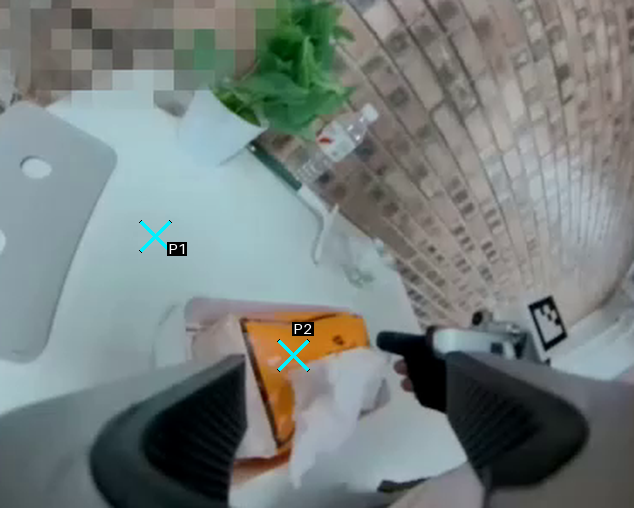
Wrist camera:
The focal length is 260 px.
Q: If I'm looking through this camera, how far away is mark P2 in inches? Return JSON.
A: {"result_in": 6.5}
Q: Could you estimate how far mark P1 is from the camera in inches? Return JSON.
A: {"result_in": 8.4}
